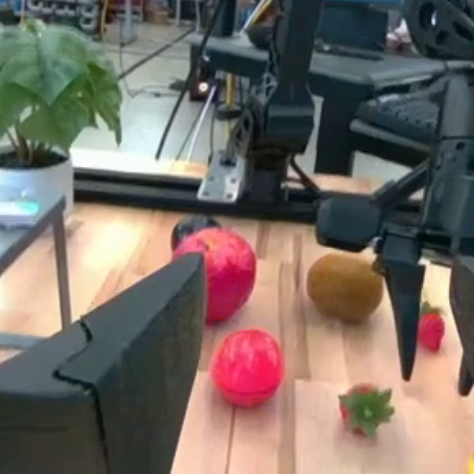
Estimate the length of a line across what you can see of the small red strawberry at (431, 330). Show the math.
Physical span ≈ 3.7 cm
Edges: (429, 349), (435, 307)
Span in pixels = √((435 - 429)² + (349 - 307)²) = 42 px
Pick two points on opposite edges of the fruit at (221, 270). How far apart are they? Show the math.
Physical span ≈ 7.6 cm
Edges: (201, 231), (240, 307)
Span in pixels = √((240 - 201)² + (307 - 231)²) = 85 px
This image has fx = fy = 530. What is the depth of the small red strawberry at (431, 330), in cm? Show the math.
Distance = focal length · physical span / span in pixels = 530 · 3.7 / 42 = 46.7 cm
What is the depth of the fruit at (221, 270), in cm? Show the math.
Distance = focal length · physical span / span in pixels = 530 · 7.6 / 85 = 47.4 cm
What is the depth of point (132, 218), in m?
0.648
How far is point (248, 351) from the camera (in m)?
0.388
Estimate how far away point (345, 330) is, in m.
0.488
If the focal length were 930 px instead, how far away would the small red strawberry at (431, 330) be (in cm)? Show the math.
Distance = focal length · physical span / span in pixels = 930 · 3.7 / 42 = 81.9 cm
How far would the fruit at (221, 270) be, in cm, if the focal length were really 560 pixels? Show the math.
Distance = focal length · physical span / span in pixels = 560 · 7.6 / 85 = 50.1 cm
